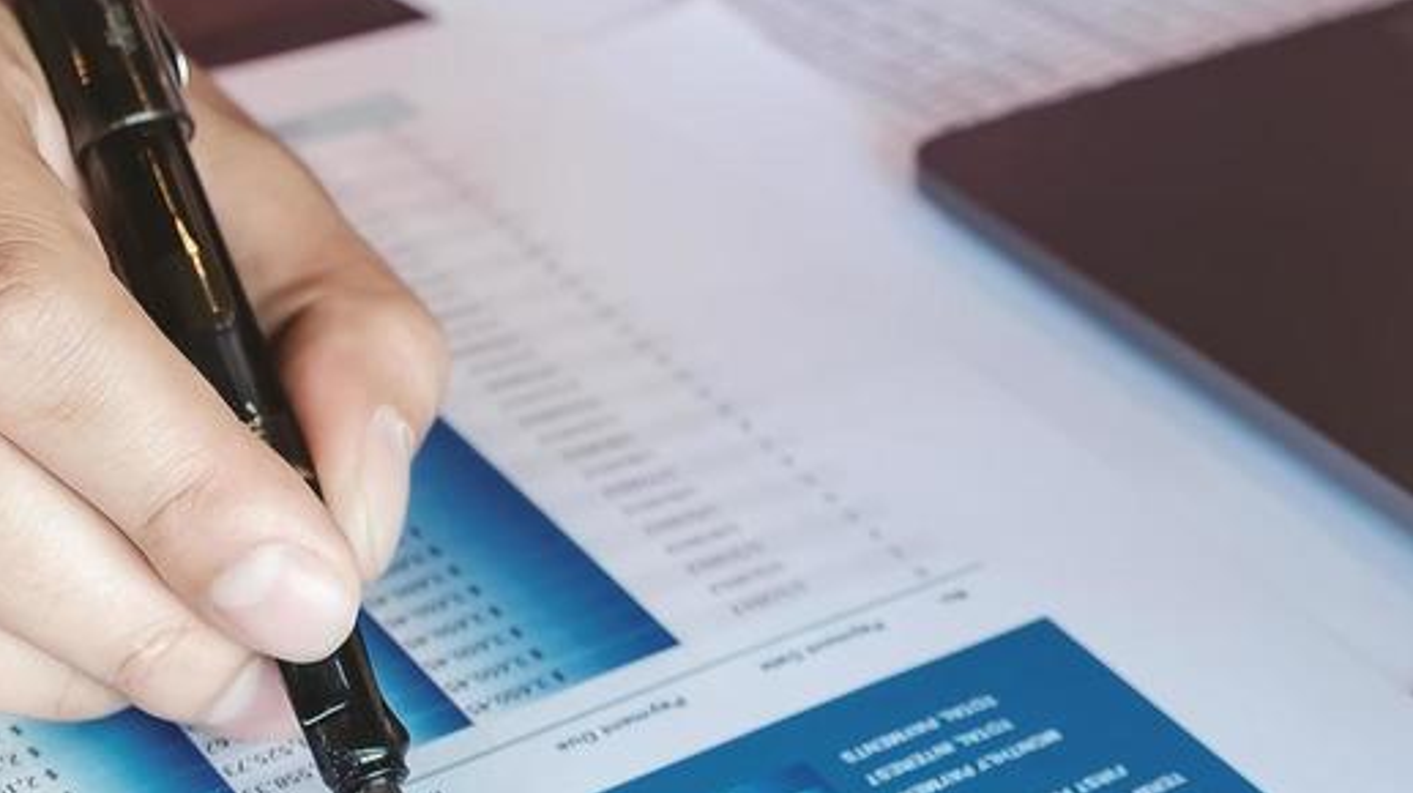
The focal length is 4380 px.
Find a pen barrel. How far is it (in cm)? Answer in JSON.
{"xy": [244, 378], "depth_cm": 48.2}
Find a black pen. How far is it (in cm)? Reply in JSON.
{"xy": [154, 173], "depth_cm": 49.1}
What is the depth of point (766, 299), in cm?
56.8
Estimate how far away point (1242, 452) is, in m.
0.540
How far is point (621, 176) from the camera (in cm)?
59.9
